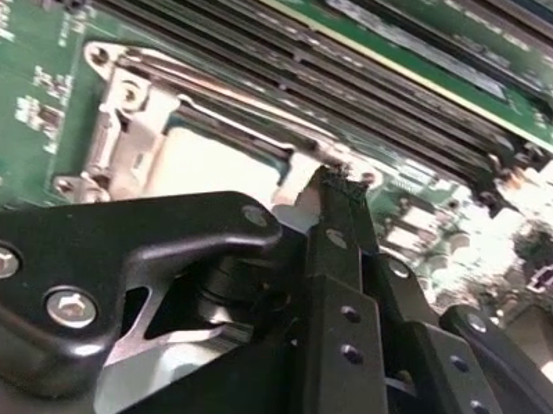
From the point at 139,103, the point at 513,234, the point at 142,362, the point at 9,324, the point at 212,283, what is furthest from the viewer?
the point at 142,362

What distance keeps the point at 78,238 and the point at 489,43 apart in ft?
0.42

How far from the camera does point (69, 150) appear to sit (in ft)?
0.64

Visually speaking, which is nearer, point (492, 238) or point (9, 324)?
point (9, 324)

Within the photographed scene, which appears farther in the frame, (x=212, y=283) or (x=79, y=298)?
(x=212, y=283)

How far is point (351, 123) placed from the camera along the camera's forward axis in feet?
0.56

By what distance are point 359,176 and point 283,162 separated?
0.087 feet

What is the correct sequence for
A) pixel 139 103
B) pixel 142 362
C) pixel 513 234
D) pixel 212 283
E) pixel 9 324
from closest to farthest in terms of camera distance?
1. pixel 9 324
2. pixel 212 283
3. pixel 139 103
4. pixel 513 234
5. pixel 142 362

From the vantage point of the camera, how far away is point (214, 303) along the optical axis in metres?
0.11

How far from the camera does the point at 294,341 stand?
0.09 meters

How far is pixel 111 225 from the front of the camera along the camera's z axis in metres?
0.09

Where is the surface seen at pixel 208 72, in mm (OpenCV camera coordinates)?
(-21, -41, 171)

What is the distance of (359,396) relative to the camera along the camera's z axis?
7.3cm

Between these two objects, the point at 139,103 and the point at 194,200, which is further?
the point at 139,103

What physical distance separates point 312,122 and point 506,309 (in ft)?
0.37

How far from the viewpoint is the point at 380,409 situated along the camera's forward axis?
0.07 meters

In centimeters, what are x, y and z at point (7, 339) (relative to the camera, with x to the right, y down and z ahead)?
(-3.3, 1.6, 6.7)

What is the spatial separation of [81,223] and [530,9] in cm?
12.4

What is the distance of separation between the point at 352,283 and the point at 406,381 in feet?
0.08

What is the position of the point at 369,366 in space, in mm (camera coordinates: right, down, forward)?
(14, 24, 81)

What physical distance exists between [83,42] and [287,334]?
121 mm

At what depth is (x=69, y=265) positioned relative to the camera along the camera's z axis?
0.08 m

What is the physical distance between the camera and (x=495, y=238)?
0.652 ft
